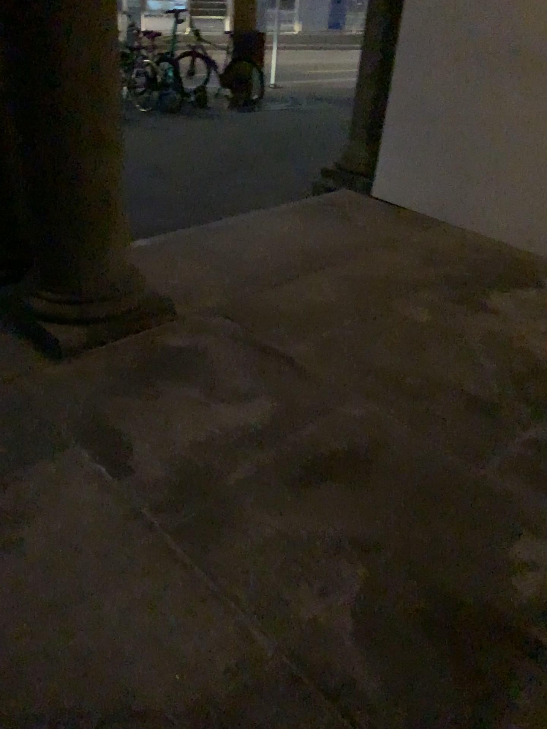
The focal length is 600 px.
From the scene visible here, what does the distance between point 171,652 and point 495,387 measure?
67.9 inches

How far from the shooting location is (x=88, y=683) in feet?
4.56

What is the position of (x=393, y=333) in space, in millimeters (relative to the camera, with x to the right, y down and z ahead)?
(582, -113, 2908)

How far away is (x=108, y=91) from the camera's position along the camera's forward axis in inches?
89.4

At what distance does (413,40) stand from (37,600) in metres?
3.96

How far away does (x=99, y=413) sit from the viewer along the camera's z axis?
223cm

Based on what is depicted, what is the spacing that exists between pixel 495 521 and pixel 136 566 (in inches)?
44.1

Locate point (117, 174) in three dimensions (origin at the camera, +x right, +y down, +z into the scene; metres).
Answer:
(-0.63, -0.74, 2.44)

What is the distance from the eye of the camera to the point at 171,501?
1.89m

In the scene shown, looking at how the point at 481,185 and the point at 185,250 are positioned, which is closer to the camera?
the point at 185,250

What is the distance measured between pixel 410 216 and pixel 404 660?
3438 millimetres

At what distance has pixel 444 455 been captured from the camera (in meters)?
2.18

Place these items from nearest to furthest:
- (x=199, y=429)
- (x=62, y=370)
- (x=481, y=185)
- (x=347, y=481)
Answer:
(x=347, y=481)
(x=199, y=429)
(x=62, y=370)
(x=481, y=185)

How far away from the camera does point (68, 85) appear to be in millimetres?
2154

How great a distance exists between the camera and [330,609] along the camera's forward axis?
1.59 m

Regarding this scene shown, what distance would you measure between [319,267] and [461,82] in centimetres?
160

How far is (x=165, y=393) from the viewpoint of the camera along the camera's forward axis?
2.37 metres

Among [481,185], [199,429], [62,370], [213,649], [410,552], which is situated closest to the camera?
[213,649]

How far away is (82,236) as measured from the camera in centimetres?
245

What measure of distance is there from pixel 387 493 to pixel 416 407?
51 centimetres

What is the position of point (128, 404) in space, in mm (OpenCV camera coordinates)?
(-546, 181, 2287)

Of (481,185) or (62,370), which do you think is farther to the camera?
(481,185)

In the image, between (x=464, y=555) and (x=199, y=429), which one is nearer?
(x=464, y=555)
